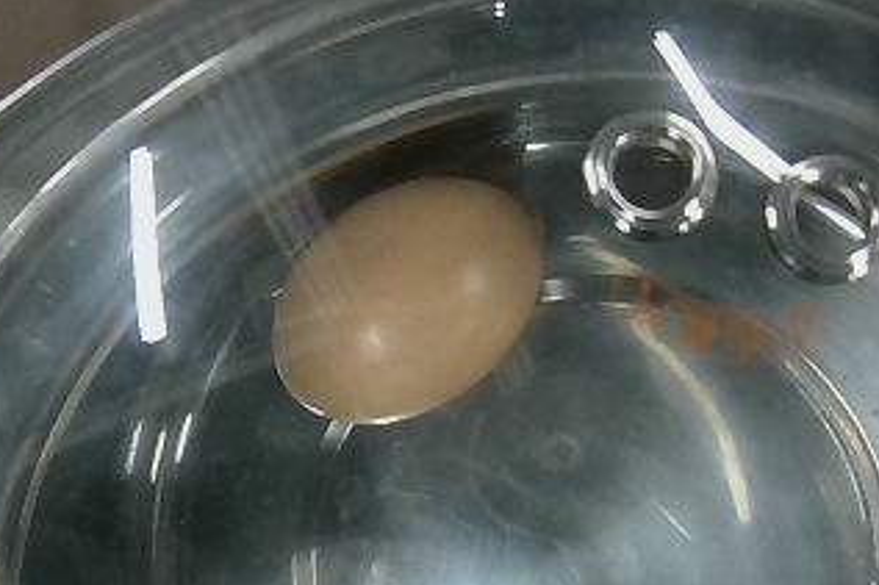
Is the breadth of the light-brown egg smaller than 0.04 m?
nope
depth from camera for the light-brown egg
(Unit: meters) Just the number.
0.249
